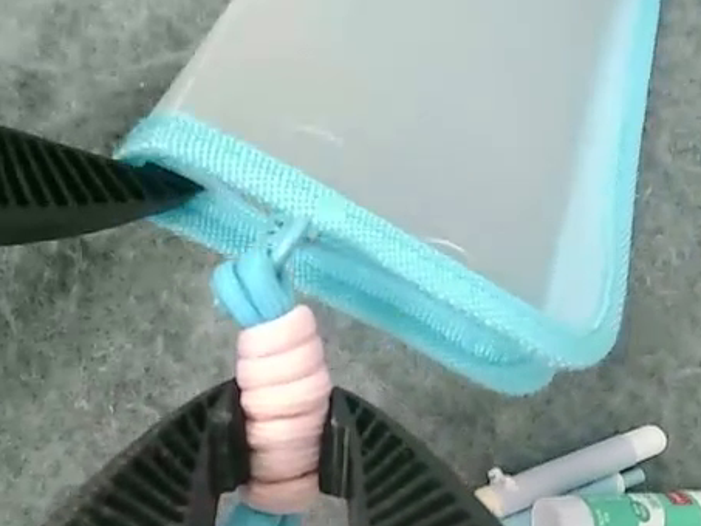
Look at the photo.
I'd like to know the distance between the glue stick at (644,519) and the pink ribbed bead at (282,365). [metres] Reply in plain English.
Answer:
~0.182m
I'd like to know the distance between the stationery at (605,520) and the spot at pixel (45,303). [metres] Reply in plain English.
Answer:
~0.212m
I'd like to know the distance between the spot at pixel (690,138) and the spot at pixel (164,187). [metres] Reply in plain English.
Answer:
~0.227m
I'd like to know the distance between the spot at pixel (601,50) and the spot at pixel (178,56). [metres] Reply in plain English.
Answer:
~0.164m
